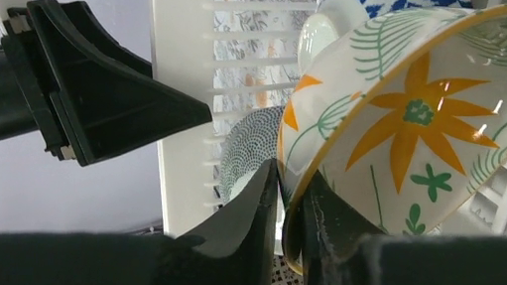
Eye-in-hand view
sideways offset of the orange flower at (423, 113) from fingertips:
Right 6.1 cm
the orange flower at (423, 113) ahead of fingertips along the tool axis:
3.3 cm
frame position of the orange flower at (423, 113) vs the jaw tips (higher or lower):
Higher
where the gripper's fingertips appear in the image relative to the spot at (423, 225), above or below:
Above
